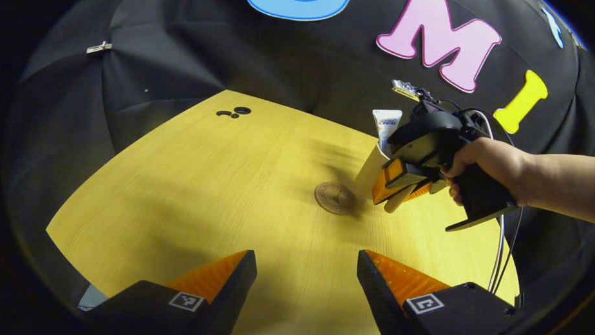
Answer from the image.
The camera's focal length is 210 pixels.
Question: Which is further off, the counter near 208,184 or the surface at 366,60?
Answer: The surface at 366,60 lies farther out.

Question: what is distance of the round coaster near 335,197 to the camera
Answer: 15.3 inches.

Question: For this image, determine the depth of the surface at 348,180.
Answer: Depth: 17.6 inches.

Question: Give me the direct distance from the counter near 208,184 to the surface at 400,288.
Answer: Close to 12.8 inches.

